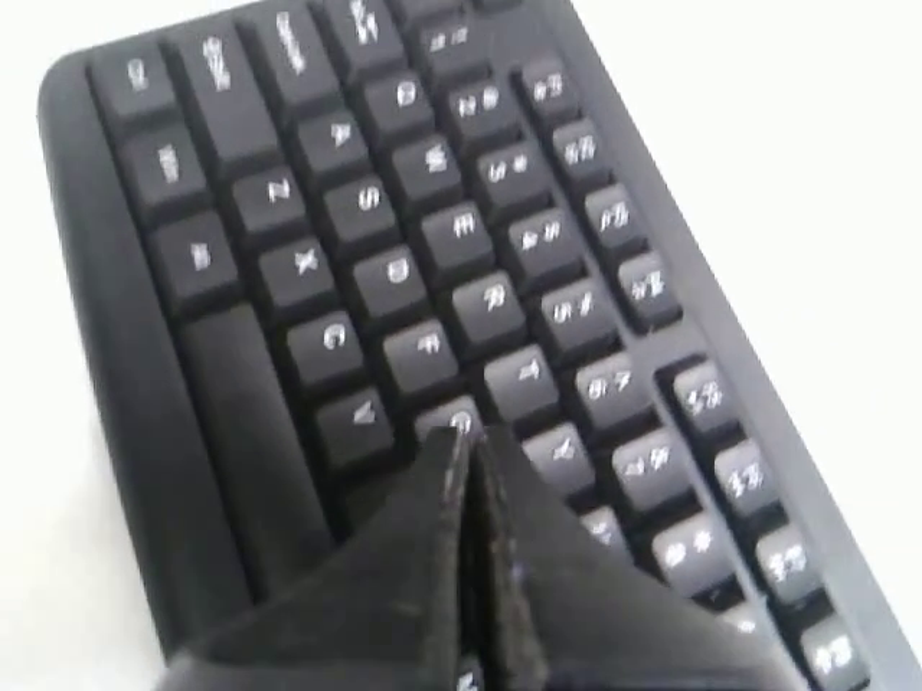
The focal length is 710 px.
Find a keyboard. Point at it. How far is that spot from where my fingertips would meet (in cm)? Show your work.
Where the fingertips would meet: pixel (469, 514), depth ≈ 12.0 cm
Keyboard: pixel (360, 223), depth ≈ 16.8 cm
Ahead = object depth − fingertip depth = 16.8 − 12.0 = 4.8 cm
Right of the fingertips ≈ -2.5 cm
Down from the fingertips ≈ -5.5 cm
Distance = √(ahead² + right² + down²) = √(4.8² + (-2.5)² + (-5.5)²) = 7.7 cm
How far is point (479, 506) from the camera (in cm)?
9.8
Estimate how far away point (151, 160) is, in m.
0.168
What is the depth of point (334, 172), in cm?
17.2
